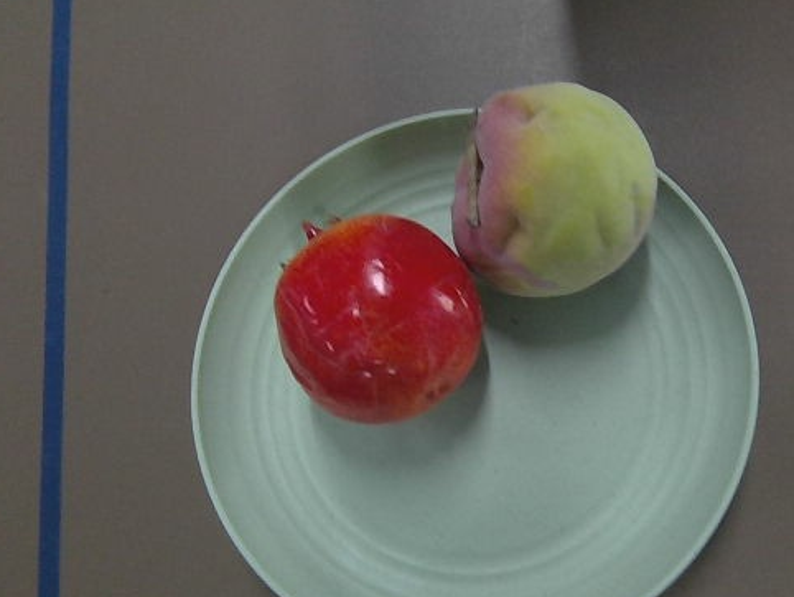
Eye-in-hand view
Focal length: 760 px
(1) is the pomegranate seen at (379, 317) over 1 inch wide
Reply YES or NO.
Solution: YES.
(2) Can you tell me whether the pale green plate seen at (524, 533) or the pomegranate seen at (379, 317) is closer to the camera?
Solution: The nearer one is the pomegranate.
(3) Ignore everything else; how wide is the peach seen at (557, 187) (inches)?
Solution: That'd be about 3 inches.
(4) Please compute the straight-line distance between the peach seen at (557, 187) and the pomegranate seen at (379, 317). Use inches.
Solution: Roughly 3 inches in a straight line.
